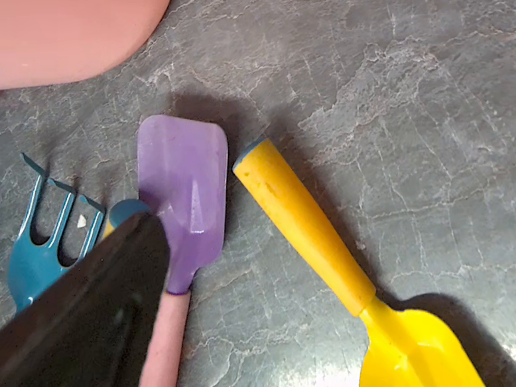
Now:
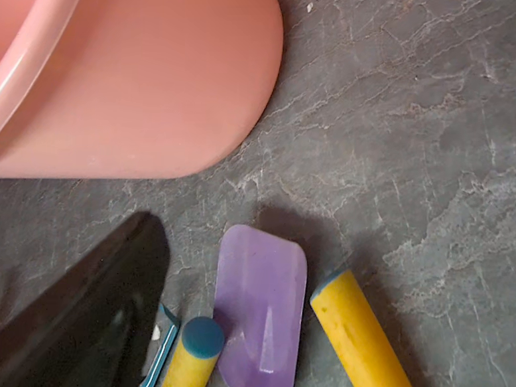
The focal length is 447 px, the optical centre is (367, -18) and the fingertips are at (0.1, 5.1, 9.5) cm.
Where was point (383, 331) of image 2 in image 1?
[301, 182]
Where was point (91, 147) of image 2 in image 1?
out of view
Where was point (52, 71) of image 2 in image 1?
out of view
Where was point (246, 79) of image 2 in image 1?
out of view
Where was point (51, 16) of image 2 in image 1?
out of view
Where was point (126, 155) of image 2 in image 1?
[16, 64]
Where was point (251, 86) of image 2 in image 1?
out of view
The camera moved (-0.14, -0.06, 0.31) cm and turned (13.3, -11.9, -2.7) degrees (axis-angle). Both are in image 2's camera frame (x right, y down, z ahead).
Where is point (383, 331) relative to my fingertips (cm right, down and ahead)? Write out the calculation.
Same point in image 1: (301, 182)
Lens distortion: small, but non-square pixels can throw off triangulation
Depth: about 24.4 cm
Right of the camera: about 0.9 cm
Down from the camera: about 17.8 cm
Offset = (right, down, depth) - fingertips = (0.9, 17.8, 24.4) - (0.1, 5.1, 9.5) = (0.8, 12.7, 14.9) cm
Between the fingers? no
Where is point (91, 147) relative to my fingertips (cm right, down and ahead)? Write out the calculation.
Same point in image 1: out of view, so can't triangulate
Depth: about 23.4 cm
Right of the camera: about -14.5 cm
Down from the camera: about 8.1 cm
Offset = (right, down, depth) - fingertips = (-14.5, 8.1, 23.4) - (0.1, 5.1, 9.5) = (-14.6, 3.0, 13.9) cm
Between the fingers? no
